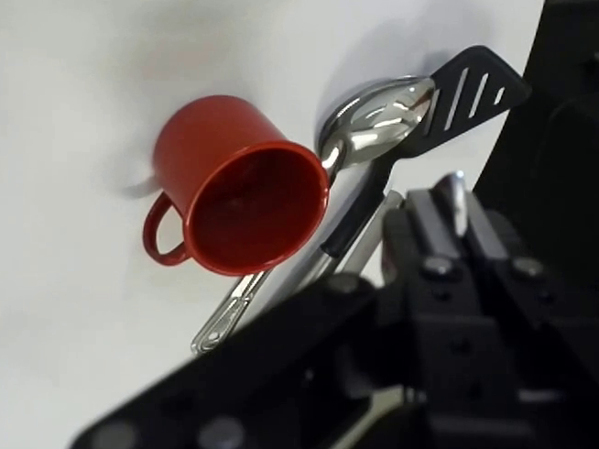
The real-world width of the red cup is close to 104 mm.
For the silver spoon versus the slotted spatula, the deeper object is the slotted spatula.
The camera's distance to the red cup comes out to 413 mm.
